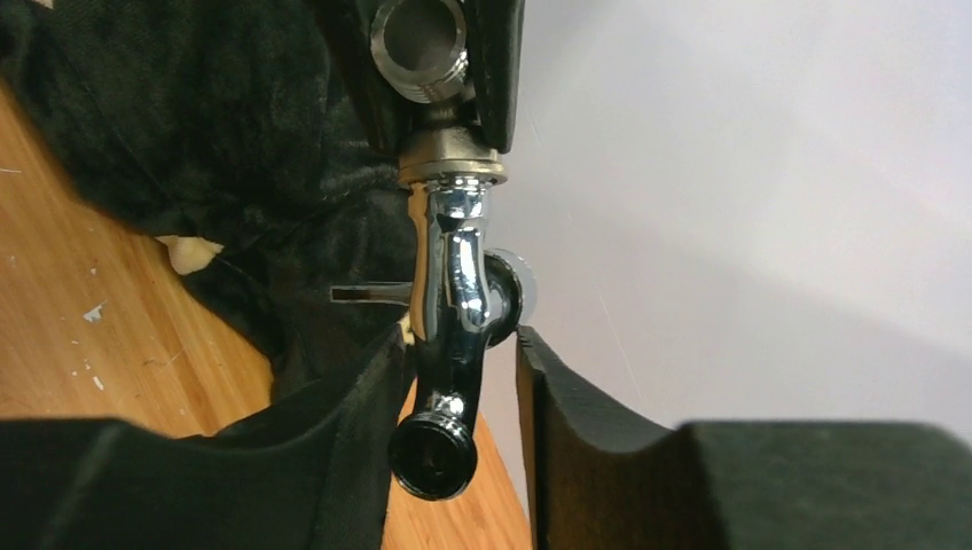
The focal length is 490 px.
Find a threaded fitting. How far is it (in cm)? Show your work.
Pixel: (420, 40)
Opposite edges: (371, 52), (465, 52)
Span in the image = 465 - 371 = 94 px
Actual span: about 1.8 cm
Distance from the camera = focal length * actual span / span in the image = 490 * 1.8 / 94 = 9.4 cm
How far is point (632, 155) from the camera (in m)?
0.64
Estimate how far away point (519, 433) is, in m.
0.75
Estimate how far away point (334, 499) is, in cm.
7.4
